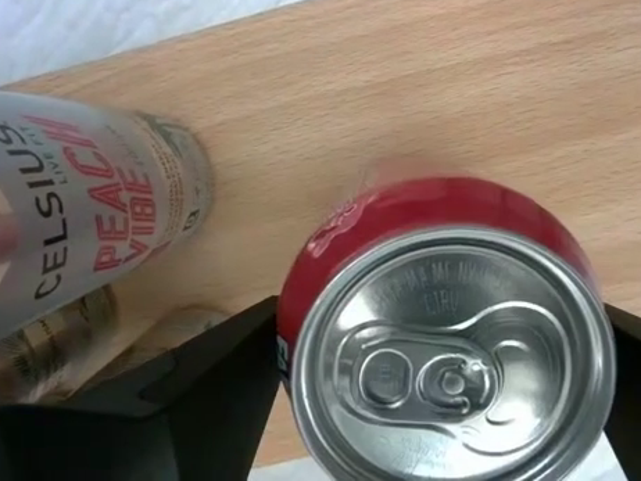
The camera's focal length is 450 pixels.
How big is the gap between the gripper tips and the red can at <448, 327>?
1.2 in.
